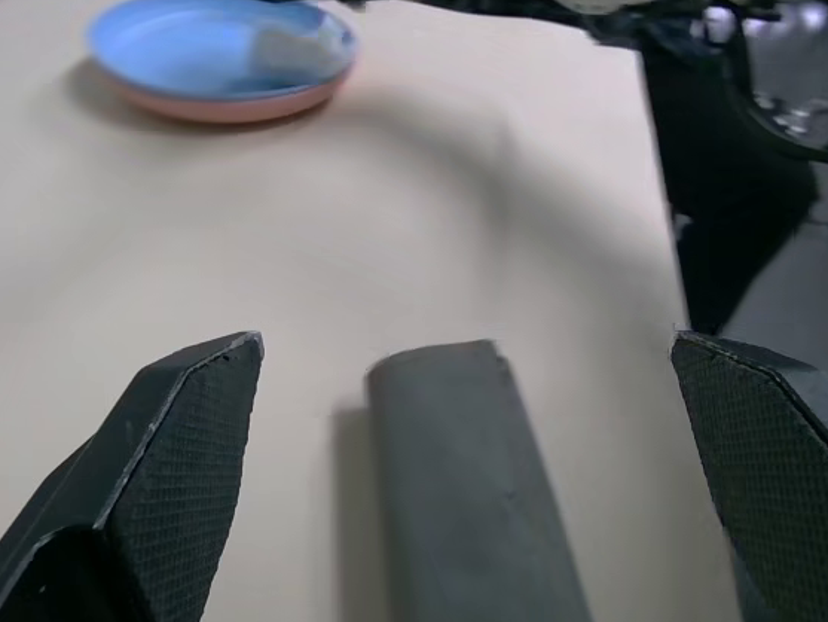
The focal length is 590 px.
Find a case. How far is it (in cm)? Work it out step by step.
Position in the image: (466, 508)
Edges: (381, 515), (553, 496)
Size in pixels = sqrt((553 - 381)^2 + (515 - 496)^2) = 173 px
Actual size: about 5.8 cm
Depth = focal length * actual size / size in pixels = 590 * 5.8 / 173 = 19.8 cm
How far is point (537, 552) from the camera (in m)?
0.183
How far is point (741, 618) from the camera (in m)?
0.203
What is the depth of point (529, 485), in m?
0.200
